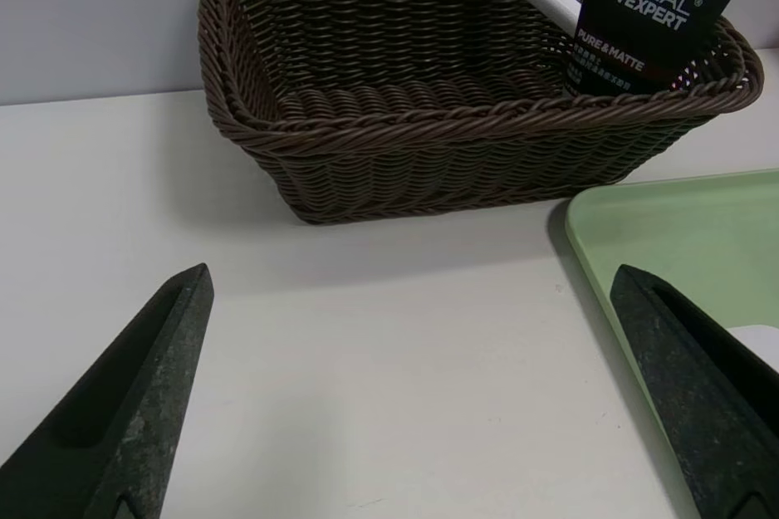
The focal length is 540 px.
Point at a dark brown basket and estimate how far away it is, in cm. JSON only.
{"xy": [385, 98], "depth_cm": 40.6}
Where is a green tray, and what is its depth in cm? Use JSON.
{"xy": [772, 243], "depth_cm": 33.6}
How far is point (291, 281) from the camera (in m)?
0.319
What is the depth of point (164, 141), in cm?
39.2
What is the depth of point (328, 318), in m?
0.304
